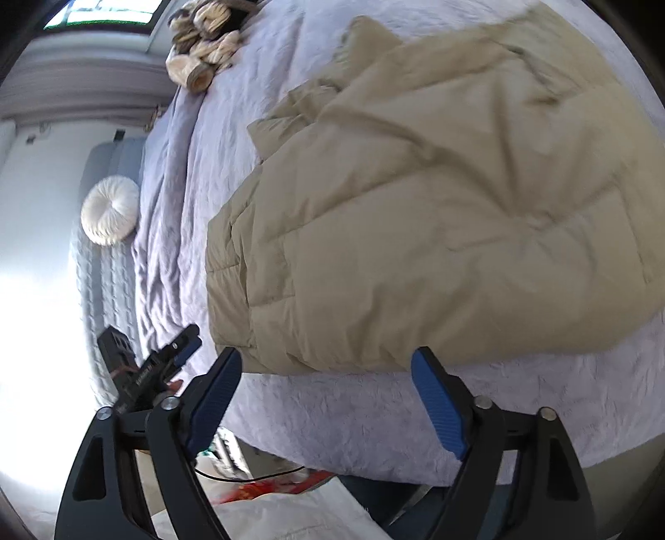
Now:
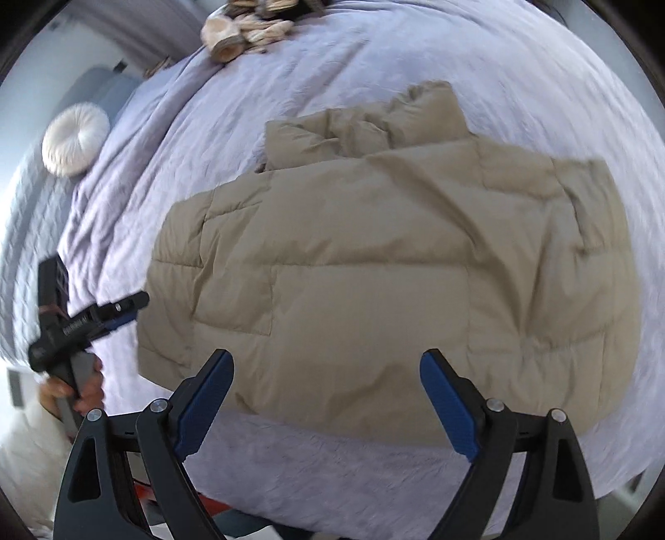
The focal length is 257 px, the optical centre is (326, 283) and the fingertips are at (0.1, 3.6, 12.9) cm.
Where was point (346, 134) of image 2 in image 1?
[304, 106]
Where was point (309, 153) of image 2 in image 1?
[285, 136]
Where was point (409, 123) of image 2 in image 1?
[345, 70]
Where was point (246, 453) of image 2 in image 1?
[321, 412]
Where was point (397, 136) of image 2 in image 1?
[342, 85]
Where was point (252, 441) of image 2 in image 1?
[323, 398]
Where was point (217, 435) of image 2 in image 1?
[298, 402]
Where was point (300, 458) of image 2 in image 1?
[363, 404]
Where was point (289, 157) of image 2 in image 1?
[271, 146]
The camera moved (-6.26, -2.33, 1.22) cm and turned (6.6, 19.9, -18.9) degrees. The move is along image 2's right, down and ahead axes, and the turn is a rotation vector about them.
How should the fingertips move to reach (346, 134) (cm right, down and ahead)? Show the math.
Same point in image 1: (304, 106)
Lens distortion: too large to triangulate
Depth by eye ~ 25.0 cm
Right of the camera ~ 2.2 cm
Down from the camera ~ -16.5 cm
Offset = (right, down, depth) - fingertips = (2.2, -16.5, 25.0) - (0.1, 3.6, 12.9) = (2.1, -20.1, 12.1) cm
If I closed now, would that point be between the fingertips? no
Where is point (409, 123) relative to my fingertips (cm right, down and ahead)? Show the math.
Same point in image 1: (345, 70)
Lens distortion: too large to triangulate
Depth by eye ~ 20.6 cm
Right of the camera ~ 8.2 cm
Down from the camera ~ -15.6 cm
Offset = (right, down, depth) - fingertips = (8.2, -15.6, 20.6) - (0.1, 3.6, 12.9) = (8.1, -19.2, 7.7) cm
If I closed now, would that point be between the fingertips? no
